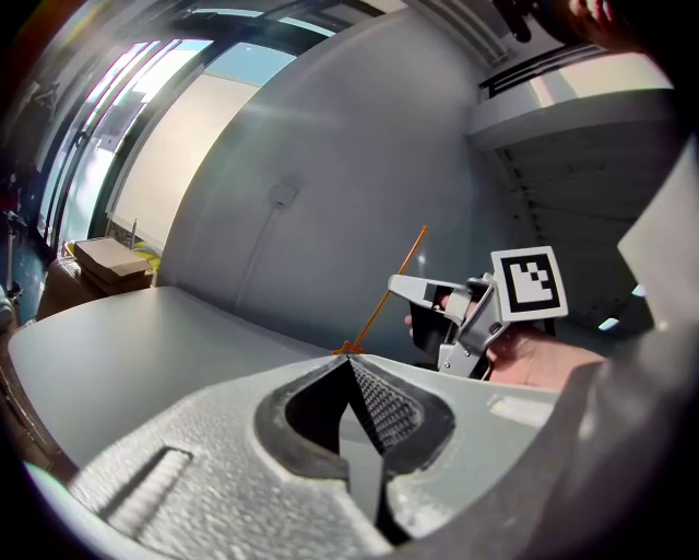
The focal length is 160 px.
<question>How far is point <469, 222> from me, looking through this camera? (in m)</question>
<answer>The depth is 0.97 meters.</answer>
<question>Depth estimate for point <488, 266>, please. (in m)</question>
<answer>1.17 meters.</answer>
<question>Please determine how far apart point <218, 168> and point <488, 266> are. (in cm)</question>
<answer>Around 185 centimeters, point to point.</answer>
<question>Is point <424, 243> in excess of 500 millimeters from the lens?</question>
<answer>yes</answer>
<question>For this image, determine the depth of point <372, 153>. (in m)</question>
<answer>Around 0.66 meters.</answer>
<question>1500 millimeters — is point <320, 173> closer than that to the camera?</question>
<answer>yes</answer>
